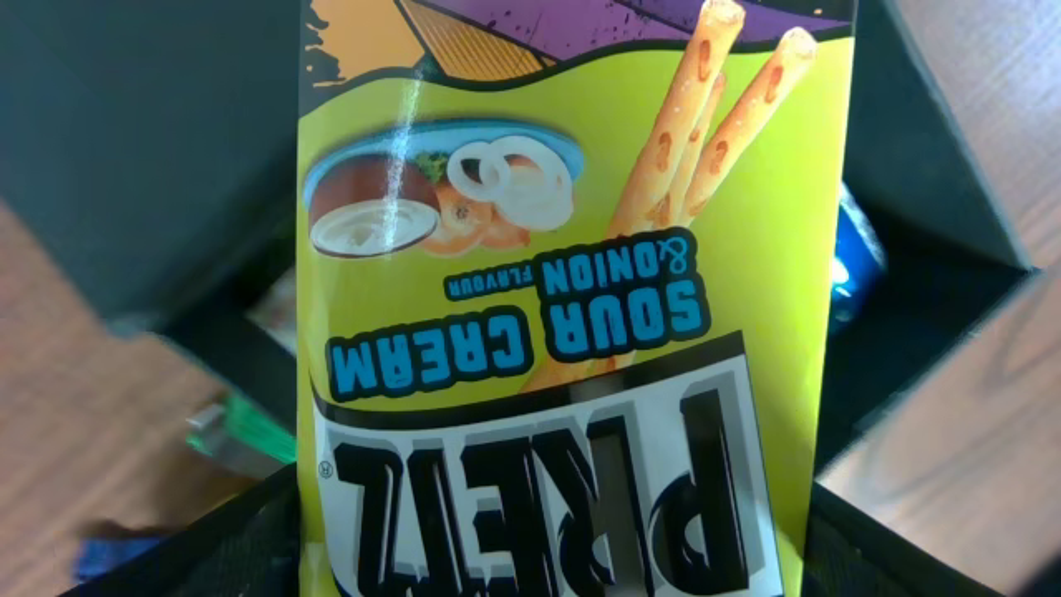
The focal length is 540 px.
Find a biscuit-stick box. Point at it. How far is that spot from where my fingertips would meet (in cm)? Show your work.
Where the fingertips would meet: at (528, 489), depth ≈ 9.5 cm
Biscuit-stick box: at (572, 151), depth ≈ 7.2 cm
Ahead = object depth − fingertip depth = 7.2 − 9.5 = -2.3 cm
Right of the fingertips ≈ 0.6 cm
Down from the fingertips ≈ -5.3 cm
Distance = √(ahead² + right² + down²) = √((-2.3)² + 0.6² + (-5.3)²) = 5.8 cm
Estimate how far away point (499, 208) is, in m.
0.072
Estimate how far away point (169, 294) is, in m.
0.122
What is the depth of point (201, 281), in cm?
12.7
